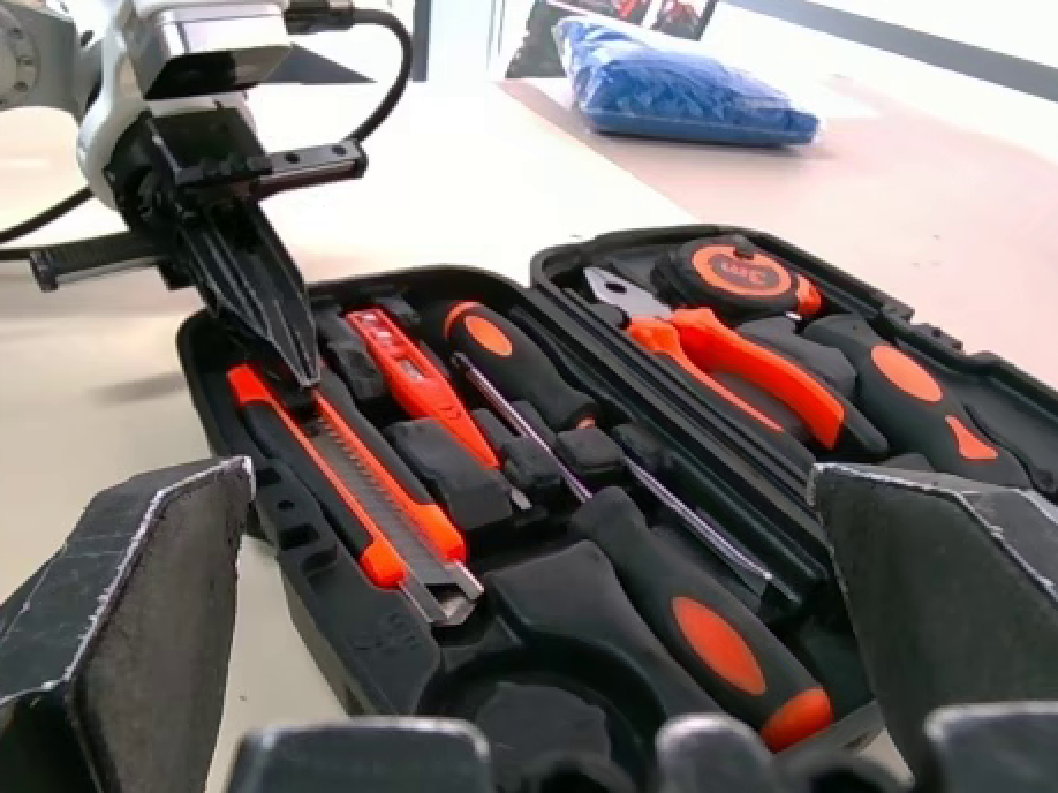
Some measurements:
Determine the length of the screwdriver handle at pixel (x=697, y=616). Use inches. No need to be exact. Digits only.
4
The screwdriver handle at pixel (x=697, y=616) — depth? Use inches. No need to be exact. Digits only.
9
